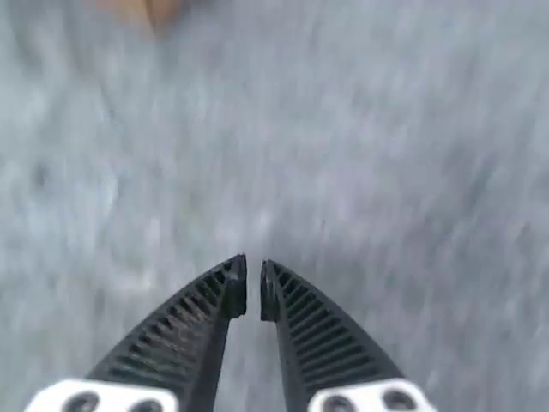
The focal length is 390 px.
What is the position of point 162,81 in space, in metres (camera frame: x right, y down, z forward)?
(-0.049, -0.051, 0.158)

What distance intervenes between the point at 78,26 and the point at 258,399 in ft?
0.535

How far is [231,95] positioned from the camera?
159 mm

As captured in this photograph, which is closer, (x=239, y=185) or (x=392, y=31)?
(x=239, y=185)

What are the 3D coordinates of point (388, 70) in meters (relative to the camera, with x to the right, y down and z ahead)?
(0.045, -0.058, 0.166)

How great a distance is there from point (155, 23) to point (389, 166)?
0.360ft

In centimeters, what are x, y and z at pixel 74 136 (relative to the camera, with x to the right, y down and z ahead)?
(-8.0, -2.7, 14.9)

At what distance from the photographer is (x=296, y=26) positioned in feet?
0.551

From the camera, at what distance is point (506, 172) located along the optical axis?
157mm

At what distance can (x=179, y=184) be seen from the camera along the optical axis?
0.486 ft

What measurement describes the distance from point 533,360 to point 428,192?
0.072m

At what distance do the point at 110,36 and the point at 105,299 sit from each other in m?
0.107

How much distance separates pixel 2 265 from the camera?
0.136 m

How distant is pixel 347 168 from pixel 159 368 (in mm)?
102

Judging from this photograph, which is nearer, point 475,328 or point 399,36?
point 475,328

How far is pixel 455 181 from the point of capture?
0.512 feet

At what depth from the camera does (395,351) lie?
13.9cm

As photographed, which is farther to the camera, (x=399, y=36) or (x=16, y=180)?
(x=399, y=36)

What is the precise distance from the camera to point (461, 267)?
0.483 ft

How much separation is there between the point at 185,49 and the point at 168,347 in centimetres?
12.3

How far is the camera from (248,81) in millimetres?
160
